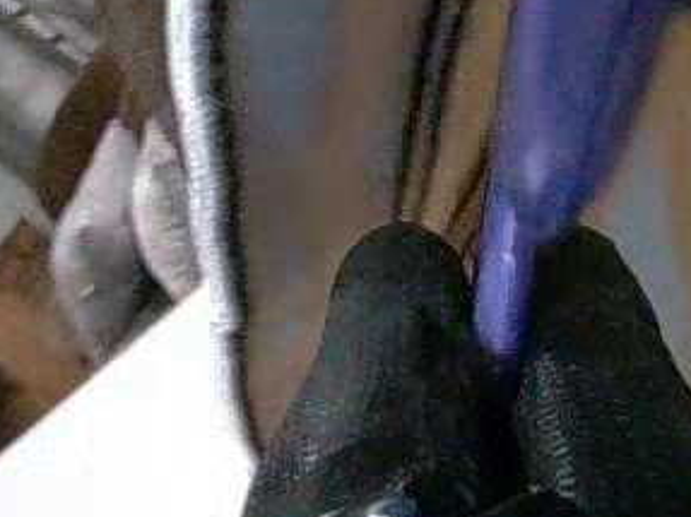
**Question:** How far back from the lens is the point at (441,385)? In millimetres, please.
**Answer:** Estimated at 67 mm.

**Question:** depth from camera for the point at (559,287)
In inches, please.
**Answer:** Looks like 2.9 in.

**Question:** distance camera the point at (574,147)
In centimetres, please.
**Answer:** 6.7 cm from the camera.

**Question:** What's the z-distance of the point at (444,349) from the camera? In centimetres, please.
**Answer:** 7.0 cm.

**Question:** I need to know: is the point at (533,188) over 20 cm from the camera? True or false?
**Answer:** false

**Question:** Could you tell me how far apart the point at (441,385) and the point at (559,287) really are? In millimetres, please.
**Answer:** It comes to 14 mm.

